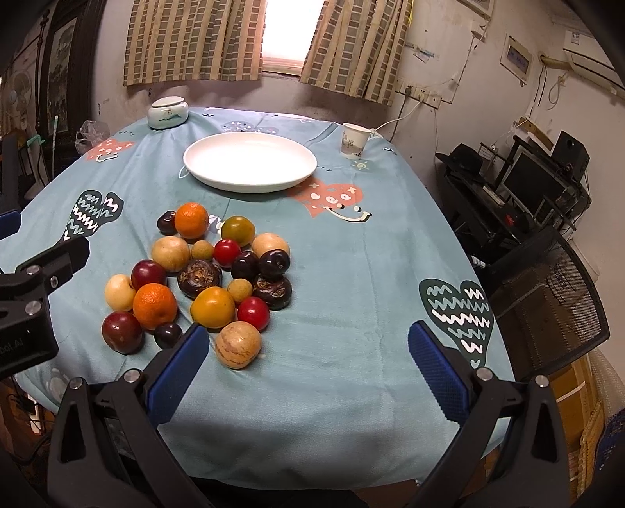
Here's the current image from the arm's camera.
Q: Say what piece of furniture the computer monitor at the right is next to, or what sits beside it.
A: a black speaker and a mesh-backed chair
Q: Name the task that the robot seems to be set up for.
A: moving fruit onto the plate
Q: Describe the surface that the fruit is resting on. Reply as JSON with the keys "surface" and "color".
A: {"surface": "cloth-covered table", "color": "light blue"}
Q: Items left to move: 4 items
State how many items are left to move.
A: 4 items
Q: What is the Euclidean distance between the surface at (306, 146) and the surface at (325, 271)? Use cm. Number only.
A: 39.9
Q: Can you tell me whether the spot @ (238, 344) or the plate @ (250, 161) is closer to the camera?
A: spot @ (238, 344)
